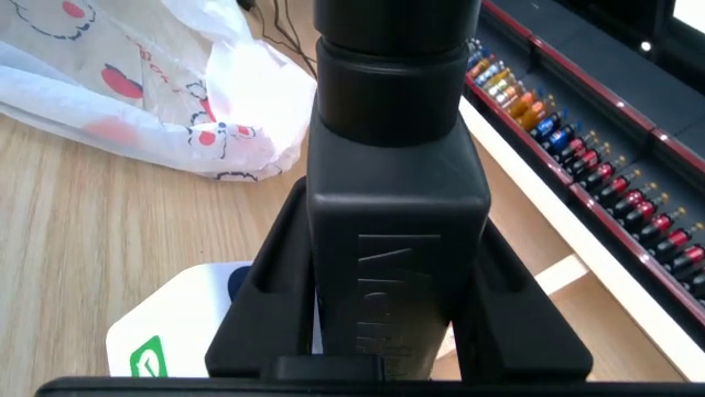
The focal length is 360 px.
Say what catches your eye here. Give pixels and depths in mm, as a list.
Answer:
- dark barcode scanner (392, 221): 70 mm
- white plastic shopping bag (165, 99): 286 mm

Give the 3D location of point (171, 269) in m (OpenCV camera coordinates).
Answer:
(-0.093, 0.037, 0.184)

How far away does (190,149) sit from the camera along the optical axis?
0.733ft

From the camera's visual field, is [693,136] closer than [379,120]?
No

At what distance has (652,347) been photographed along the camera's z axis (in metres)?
0.256

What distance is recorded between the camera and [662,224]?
4.780 ft

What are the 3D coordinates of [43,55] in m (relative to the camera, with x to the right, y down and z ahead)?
(-0.189, -0.087, 0.218)

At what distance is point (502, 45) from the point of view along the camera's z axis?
6.877 feet

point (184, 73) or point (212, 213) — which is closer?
point (212, 213)

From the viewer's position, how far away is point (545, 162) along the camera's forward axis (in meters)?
1.805

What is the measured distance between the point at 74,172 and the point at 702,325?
2012 millimetres

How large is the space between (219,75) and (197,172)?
0.158 metres

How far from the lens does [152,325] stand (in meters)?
0.131

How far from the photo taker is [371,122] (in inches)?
2.79

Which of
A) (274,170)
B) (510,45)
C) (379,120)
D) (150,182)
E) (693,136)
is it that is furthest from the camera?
(510,45)

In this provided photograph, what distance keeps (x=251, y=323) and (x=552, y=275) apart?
1.050 ft

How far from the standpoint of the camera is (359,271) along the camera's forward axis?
0.263ft
